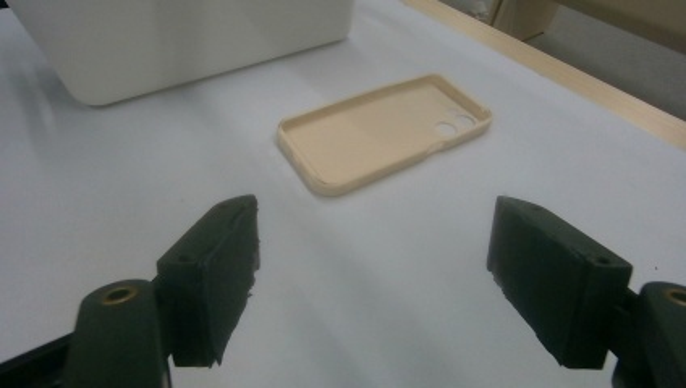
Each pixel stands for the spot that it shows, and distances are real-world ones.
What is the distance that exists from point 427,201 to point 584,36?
237.2 centimetres

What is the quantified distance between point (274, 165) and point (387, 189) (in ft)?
0.270

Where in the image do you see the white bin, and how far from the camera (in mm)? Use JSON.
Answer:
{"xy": [178, 41], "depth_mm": 274}

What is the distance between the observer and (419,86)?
1.070 ft

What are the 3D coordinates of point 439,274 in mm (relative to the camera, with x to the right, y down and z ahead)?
(57, 47, 206)

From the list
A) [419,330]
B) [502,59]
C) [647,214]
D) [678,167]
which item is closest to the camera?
[419,330]

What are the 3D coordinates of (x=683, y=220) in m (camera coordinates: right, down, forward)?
(0.239, 0.019, 0.245)

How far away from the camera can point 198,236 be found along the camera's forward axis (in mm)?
75

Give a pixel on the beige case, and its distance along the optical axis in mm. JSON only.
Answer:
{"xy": [381, 134], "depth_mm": 279}

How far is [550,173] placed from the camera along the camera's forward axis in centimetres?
26.6

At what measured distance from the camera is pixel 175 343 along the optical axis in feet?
0.221

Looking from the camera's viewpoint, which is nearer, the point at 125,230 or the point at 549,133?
the point at 125,230

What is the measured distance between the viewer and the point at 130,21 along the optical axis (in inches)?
9.71

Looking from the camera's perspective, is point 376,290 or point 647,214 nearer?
point 376,290

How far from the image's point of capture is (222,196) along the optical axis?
0.231m

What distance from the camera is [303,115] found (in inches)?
10.91

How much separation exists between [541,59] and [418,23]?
158 mm

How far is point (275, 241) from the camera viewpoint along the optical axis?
8.37 inches

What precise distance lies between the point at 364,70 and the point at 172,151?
0.191 m
